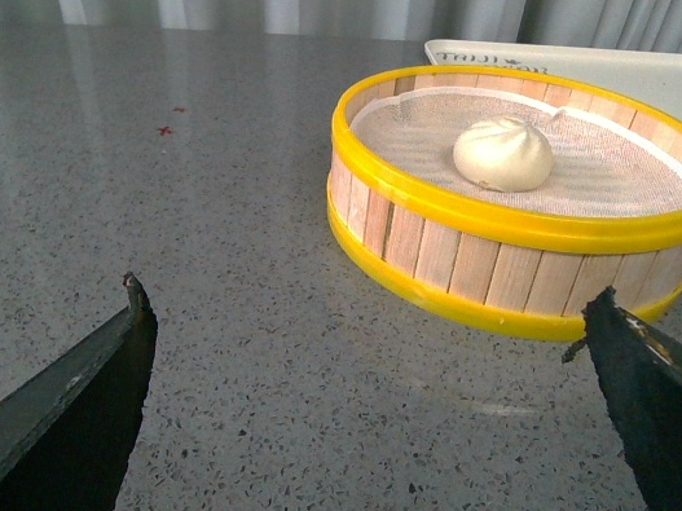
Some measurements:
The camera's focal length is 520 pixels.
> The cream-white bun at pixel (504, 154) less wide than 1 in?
no
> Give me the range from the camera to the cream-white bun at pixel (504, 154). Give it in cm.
29.9
